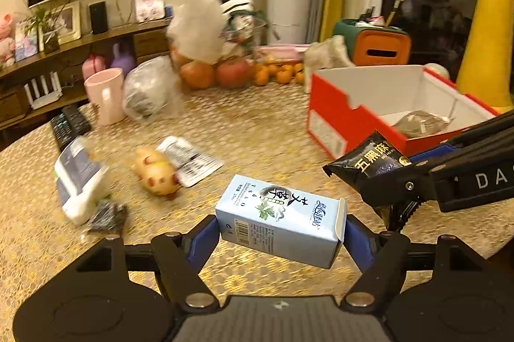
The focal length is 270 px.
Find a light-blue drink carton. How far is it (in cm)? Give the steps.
Position in the image: (280, 221)
Edges: (215, 206), (344, 236)
Apparent size = sqrt((344 - 215)**2 + (236 - 206)**2) = 132 px
Physical size ~ 6.6 cm
Depth = focal length * physical size / apparent size = 270 * 6.6 / 132 = 13.5 cm
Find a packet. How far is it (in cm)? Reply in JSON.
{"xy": [371, 163], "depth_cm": 17.2}
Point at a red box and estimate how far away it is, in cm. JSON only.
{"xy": [342, 127], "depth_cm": 37.2}
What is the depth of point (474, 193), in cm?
8.6
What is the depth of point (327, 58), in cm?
66.6
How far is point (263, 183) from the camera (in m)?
0.15
